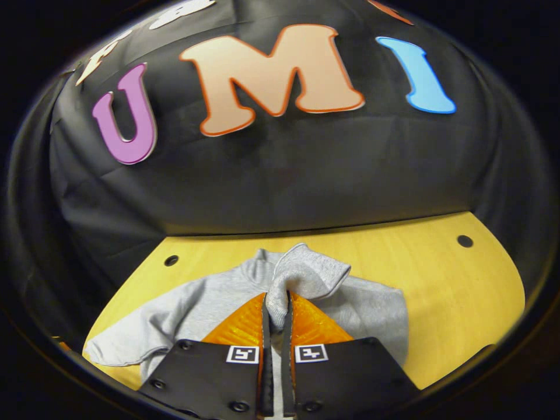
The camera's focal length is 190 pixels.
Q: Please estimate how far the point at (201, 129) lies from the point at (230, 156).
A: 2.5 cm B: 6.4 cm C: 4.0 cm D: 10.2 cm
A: D: 10.2 cm
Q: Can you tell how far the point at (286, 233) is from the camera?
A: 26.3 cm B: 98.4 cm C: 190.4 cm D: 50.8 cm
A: D: 50.8 cm
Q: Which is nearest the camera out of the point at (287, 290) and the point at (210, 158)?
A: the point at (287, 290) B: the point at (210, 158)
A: A: the point at (287, 290)
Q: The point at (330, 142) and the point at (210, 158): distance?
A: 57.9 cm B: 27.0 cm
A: B: 27.0 cm
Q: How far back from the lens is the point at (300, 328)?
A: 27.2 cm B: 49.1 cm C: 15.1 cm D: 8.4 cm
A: D: 8.4 cm
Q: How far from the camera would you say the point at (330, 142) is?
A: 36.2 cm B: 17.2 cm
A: A: 36.2 cm
